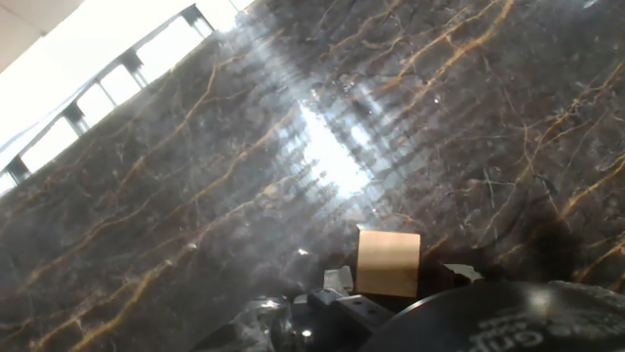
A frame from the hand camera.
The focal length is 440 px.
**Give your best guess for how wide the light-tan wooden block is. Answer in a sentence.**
The true width of the light-tan wooden block is 0.029 meters.

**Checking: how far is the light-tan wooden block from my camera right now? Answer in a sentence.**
The estimated depth of the light-tan wooden block from the camera is 0.211 meters.

